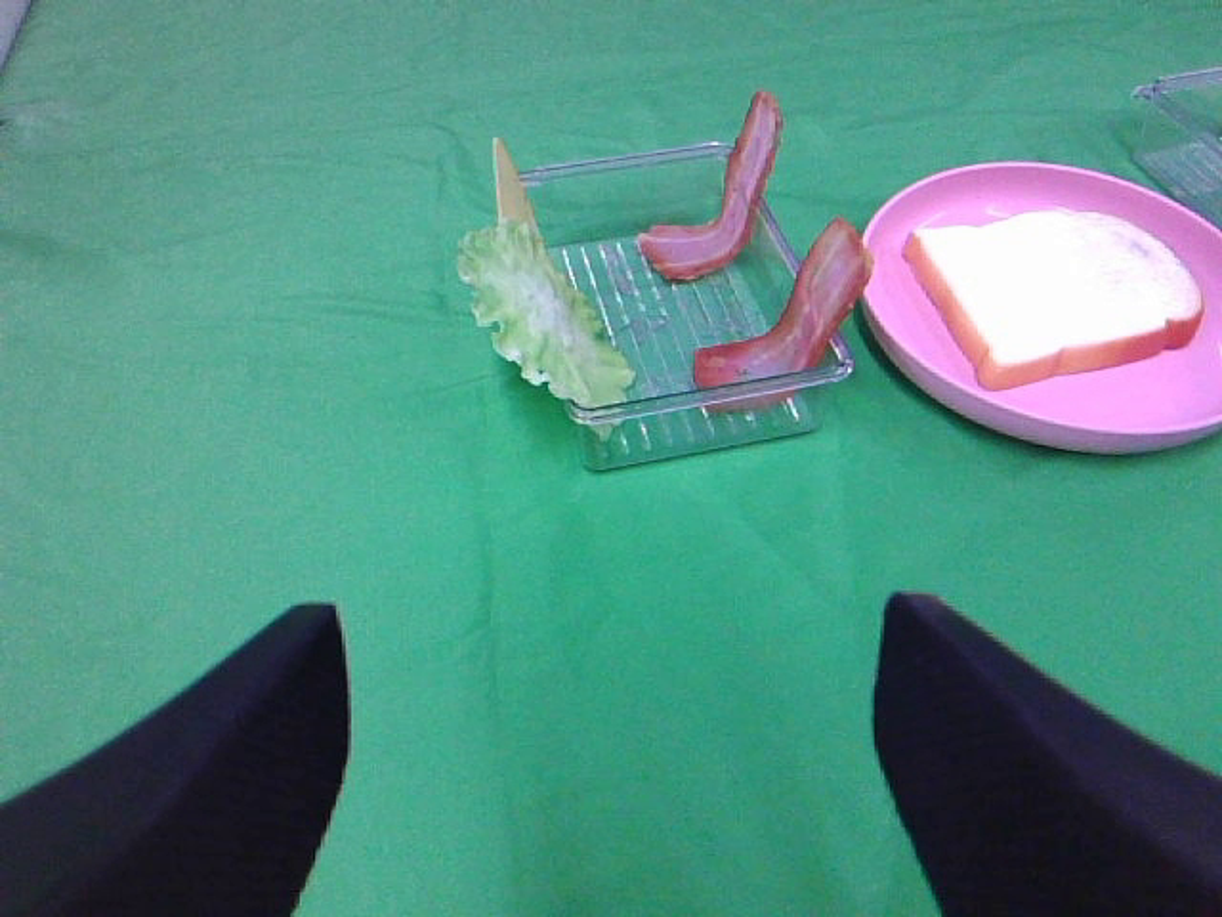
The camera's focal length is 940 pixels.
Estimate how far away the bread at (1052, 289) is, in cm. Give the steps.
Physical span: about 12.9 cm
Edge pixels: (940, 312), (1182, 264)
Span in the image = sqrt((1182 - 940)^2 + (312 - 264)^2) = 247 px
Depth = focal length * physical span / span in the image = 940 * 12.9 / 247 = 49.1 cm
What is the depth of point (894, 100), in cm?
66.5
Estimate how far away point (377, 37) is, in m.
0.727
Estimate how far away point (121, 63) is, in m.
0.699
